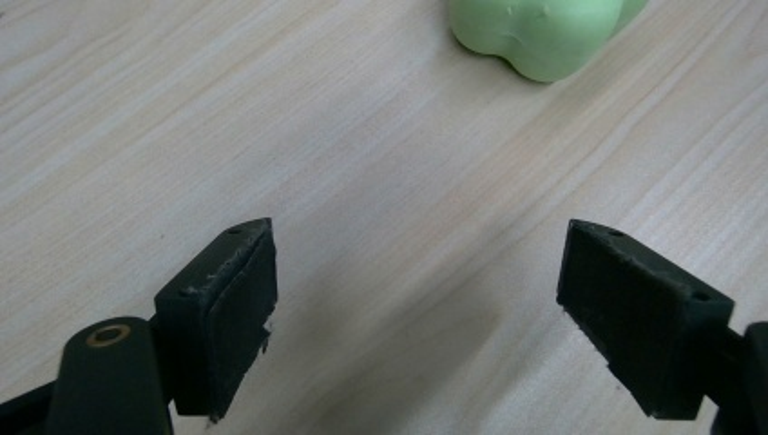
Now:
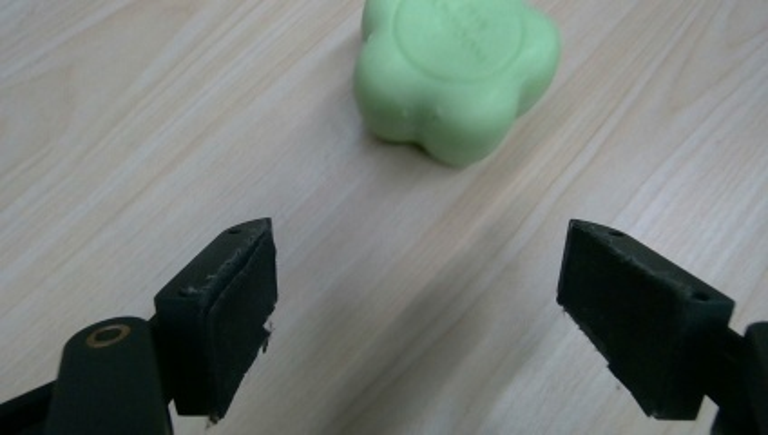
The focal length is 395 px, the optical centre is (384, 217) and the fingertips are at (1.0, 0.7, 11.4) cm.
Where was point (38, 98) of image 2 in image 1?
out of view
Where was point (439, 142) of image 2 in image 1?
[535, 45]
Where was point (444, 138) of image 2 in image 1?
[543, 40]
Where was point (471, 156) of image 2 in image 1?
[563, 67]
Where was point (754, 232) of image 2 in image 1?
out of view
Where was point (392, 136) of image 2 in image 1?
[479, 48]
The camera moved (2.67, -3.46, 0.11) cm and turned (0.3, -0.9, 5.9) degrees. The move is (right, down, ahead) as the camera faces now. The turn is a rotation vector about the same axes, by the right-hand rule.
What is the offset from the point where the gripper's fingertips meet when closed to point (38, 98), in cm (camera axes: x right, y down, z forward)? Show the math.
Match in image 1: out of view, so can't triangulate
Estimated depth ≈ 15.0 cm
Right of the camera ≈ -13.3 cm
Down from the camera ≈ -4.6 cm
Offset = (right, down, depth) - fingertips = (-13.3, -4.6, 15.0) - (1.0, 0.7, 11.4) = (-14.3, -5.3, 3.6) cm
Between the fingers? no
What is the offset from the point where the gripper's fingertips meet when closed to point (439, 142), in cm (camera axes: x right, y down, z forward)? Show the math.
Match in image 1: (535, 45)
Lens distortion: small
Corrected for the turn = (535, 45) rotated by (-0.3, 0.9, -5.9) degrees = (523, 32)
Disparity in y = 32 - 142 = -110 px
Pixels from centre = 32 - 217 = -185 px
Depth = (focal length × move down - pixels from centre × move ahead) / disparity = (395 × (-3.46) - (-185) × 0.11) / (-110) = (-1366.7 - (-20.35)) / (-110) = -1346.35 / (-110) = 12.2 cm
Right of the camera = (x - centre x) × depth / focal length = (439 - 384) × 12.2 / 395 = 1.7 cm
Down from the camera = (y - centre y) × depth / focal length = (142 - 217) × 12.2 / 395 = -2.3 cm
Offset = (right, down, depth) - fingertips = (1.7, -2.3, 12.2) - (1.0, 0.7, 11.4) = (0.7, -3.0, 0.8) cm
Between the fingers? no
